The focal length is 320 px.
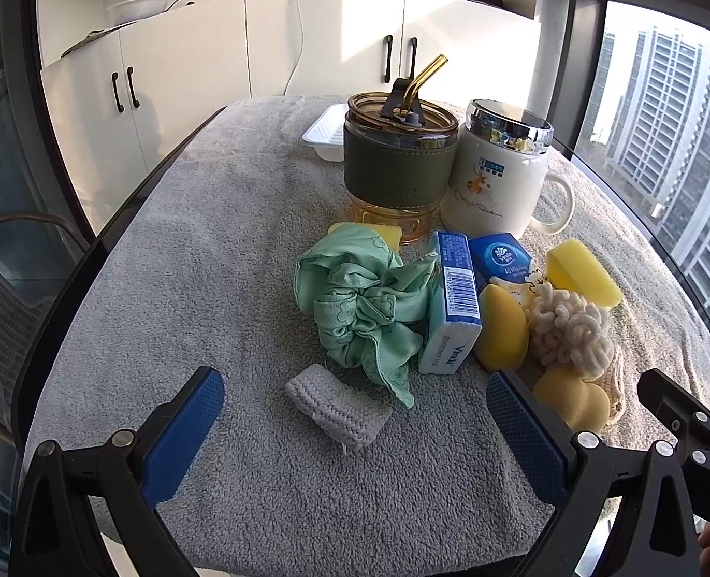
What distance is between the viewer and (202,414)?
0.089 metres

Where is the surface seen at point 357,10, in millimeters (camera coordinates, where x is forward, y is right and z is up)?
(539, 8, 653)

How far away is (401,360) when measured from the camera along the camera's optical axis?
0.553 feet

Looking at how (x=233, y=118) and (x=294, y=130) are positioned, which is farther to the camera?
(x=233, y=118)

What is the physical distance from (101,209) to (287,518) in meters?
1.241

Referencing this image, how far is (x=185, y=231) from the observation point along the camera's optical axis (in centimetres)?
27.1

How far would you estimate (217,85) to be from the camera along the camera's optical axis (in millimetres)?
653

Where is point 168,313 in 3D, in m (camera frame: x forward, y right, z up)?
(0.211, -0.141, -0.020)

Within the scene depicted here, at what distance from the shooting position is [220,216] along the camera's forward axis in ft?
0.961

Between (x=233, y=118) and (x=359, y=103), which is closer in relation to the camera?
(x=359, y=103)

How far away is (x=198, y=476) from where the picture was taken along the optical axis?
13.8 centimetres

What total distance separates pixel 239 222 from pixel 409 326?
193 millimetres

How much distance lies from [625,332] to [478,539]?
21.9 centimetres

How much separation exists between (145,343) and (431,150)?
244 millimetres

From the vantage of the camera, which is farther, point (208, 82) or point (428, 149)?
point (208, 82)

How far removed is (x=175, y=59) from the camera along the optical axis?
574mm

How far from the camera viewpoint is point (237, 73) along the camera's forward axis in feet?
2.095
